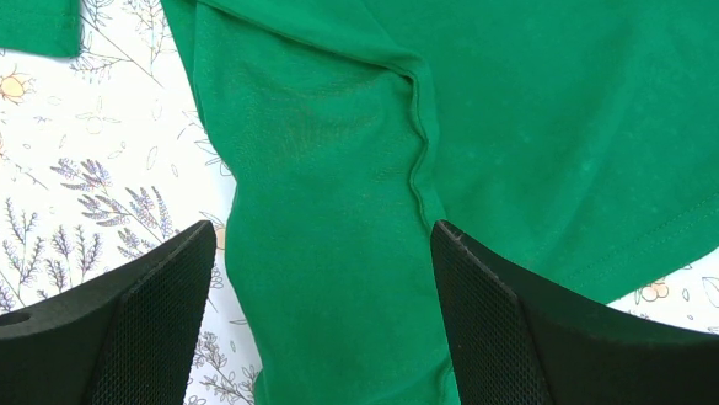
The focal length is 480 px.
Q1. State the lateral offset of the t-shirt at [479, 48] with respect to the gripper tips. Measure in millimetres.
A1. Probably 78mm right.

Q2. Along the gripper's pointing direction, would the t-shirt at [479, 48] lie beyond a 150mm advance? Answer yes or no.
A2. No.

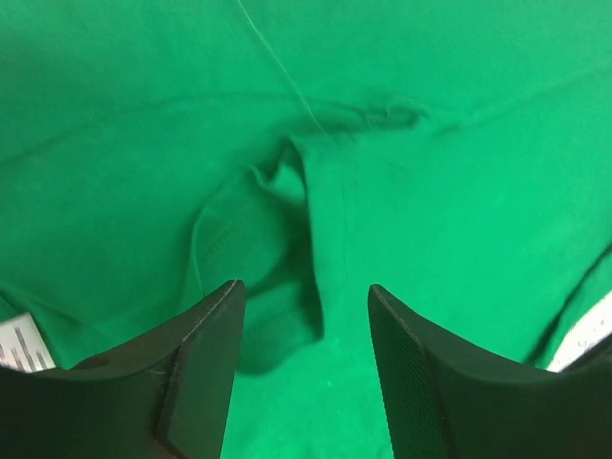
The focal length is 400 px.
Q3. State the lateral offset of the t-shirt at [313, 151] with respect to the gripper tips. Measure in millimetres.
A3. Probably 4mm right.

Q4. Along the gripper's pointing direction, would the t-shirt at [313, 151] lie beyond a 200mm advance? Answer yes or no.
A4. No.

